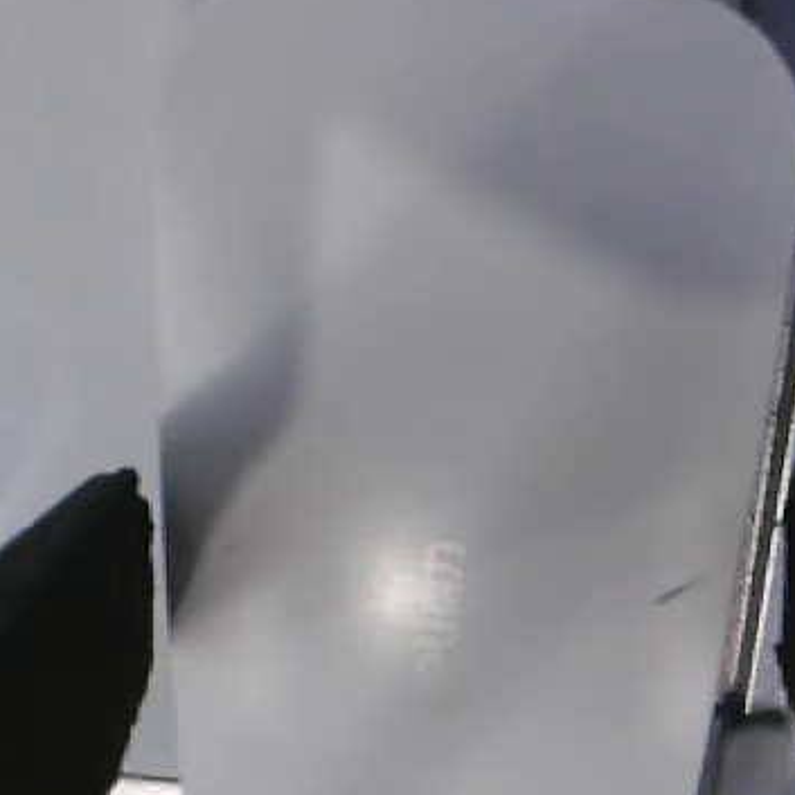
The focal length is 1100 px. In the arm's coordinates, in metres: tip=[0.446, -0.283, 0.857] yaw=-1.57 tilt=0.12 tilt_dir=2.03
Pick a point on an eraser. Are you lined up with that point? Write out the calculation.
Eraser: at (467, 440)
Going straight down, the gripper lands at: (460, 536)
Error right in the image ~ 0.001 m
Error up in the image ~ 0.017 m
Image right, in the arm's axes = (cos(yaw), sin(yaw)) = (cos(-1.57), sin(-1.57)) = (0.001, -1.000)
Image up, in the arm's axes = (-sin(yaw), cos(yaw)) = (1.000, 0.001)
Move = error right * image right + error up * image up = 0.001 * (0.001, -1.000) + 0.017 * (1.000, 0.001) = (0.017, -0.001) m
Target = tip + move = (0.446, -0.283) + (0.017, -0.001) = (0.463, -0.284) m
Length of the move = sqrt(0.017**2 + (-0.001)**2) = 0.017 m
Lined up (within 0.02 m)? 0.017 < 0.02, so yes
